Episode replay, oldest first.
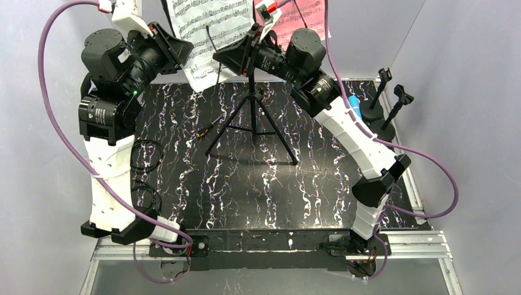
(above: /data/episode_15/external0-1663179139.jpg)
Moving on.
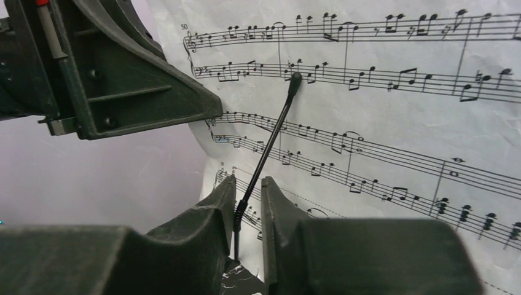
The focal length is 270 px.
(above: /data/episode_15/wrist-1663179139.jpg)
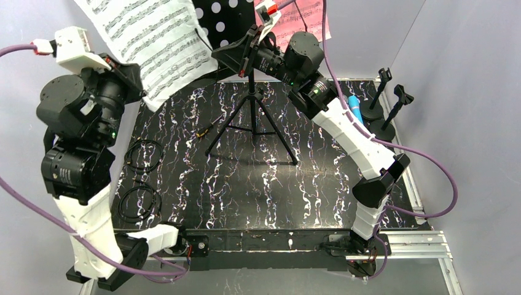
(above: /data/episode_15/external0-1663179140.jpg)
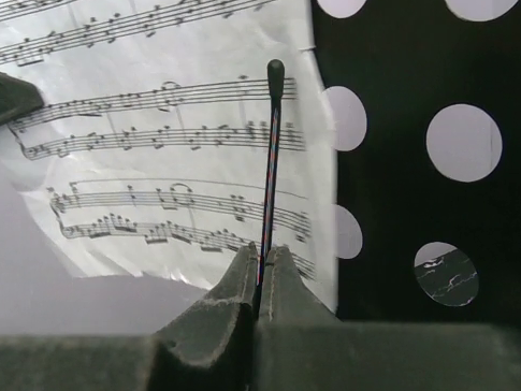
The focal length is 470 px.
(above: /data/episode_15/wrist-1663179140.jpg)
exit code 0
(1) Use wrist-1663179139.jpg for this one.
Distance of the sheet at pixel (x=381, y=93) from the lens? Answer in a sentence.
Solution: Looking through the camera, the sheet at pixel (x=381, y=93) is about 5 in away.
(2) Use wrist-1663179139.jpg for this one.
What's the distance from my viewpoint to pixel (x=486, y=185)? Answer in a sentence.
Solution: Looking through the camera, pixel (x=486, y=185) is about 4 in away.
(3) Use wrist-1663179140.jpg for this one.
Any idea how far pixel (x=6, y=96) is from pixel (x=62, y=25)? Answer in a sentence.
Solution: Measured point to point, pixel (x=6, y=96) and pixel (x=62, y=25) are 2 in apart.
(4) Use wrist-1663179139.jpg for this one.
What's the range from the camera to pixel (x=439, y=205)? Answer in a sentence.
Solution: Pixel (x=439, y=205) lies at roughly 4 in from the camera.
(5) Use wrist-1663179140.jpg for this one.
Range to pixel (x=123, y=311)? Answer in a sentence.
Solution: Along the camera's viewing axis, pixel (x=123, y=311) is 28 in out.
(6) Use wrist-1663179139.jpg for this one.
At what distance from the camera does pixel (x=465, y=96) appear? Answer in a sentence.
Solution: The z-distance from the camera to pixel (x=465, y=96) is 4 in.
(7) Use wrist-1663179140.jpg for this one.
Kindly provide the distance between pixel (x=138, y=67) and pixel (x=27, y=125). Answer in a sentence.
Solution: Pixel (x=27, y=125) lies at a distance from pixel (x=138, y=67) of about 3 in.
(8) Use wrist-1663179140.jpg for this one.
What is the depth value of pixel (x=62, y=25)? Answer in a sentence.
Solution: Pixel (x=62, y=25) lies at roughly 9 in from the camera.
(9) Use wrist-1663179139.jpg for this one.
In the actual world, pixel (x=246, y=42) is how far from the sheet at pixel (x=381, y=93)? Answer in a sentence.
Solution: Pixel (x=246, y=42) and the sheet at pixel (x=381, y=93) are 3 in apart.
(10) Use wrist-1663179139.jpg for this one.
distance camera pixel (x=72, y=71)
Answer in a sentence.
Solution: The distance from the camera to pixel (x=72, y=71) is 6 in.
